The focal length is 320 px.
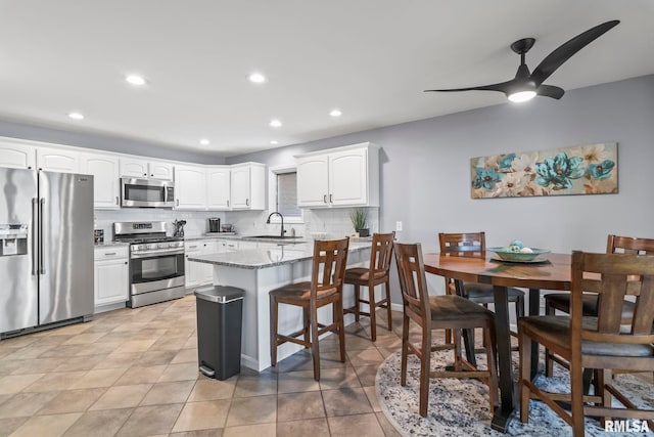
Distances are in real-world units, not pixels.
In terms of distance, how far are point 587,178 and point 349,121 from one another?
2.59m

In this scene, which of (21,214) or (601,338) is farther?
(21,214)

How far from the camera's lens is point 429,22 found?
6.80 ft

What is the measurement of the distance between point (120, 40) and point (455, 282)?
301cm

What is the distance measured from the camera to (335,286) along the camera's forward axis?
2.63 m

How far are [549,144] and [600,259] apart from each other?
95.2 inches

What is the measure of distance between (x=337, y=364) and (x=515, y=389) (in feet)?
4.13

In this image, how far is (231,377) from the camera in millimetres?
2434

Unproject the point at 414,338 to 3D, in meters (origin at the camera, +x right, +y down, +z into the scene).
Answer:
(0.88, 1.20, 3.24)

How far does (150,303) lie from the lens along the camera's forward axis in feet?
14.9

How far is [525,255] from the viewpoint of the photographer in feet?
6.86

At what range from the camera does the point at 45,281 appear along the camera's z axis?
3.52m

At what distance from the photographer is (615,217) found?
9.84 ft

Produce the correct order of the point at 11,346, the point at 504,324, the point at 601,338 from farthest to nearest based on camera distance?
the point at 11,346, the point at 504,324, the point at 601,338

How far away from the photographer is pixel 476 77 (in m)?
2.86

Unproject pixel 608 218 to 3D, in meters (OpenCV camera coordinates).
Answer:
(2.64, 0.00, 3.03)

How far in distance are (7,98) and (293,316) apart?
361 cm

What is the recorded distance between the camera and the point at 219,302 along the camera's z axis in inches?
92.7

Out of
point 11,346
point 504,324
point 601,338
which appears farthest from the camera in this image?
point 11,346

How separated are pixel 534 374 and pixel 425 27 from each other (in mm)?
2503

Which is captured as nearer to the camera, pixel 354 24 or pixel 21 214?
pixel 354 24

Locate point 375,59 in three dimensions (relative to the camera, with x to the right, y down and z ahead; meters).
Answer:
(0.39, -1.27, 2.57)

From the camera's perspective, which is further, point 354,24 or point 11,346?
point 11,346
